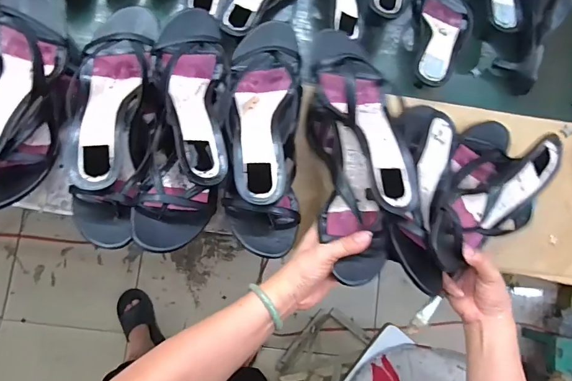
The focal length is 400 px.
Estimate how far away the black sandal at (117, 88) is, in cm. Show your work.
Opposite edges: (121, 8), (98, 192)
Real size ~ 22.3 cm
Size in the image = sqrt((121 - 98)**2 + (192 - 8)**2) = 185 px
Depth = focal length * real size / size in the image = 400 * 22.3 / 185 = 48.2 cm
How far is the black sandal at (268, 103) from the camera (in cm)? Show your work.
Opposite edges: (268, 21), (261, 207)
Real size ~ 22.7 cm
Size in the image = sqrt((268 - 261)**2 + (207 - 21)**2) = 186 px
Depth = focal length * real size / size in the image = 400 * 22.7 / 186 = 48.8 cm
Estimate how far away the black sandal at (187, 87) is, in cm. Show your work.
Opposite edges: (193, 9), (196, 183)
Real size ~ 21.3 cm
Size in the image = sqrt((196 - 193)**2 + (183 - 9)**2) = 174 px
Depth = focal length * real size / size in the image = 400 * 21.3 / 174 = 49.0 cm
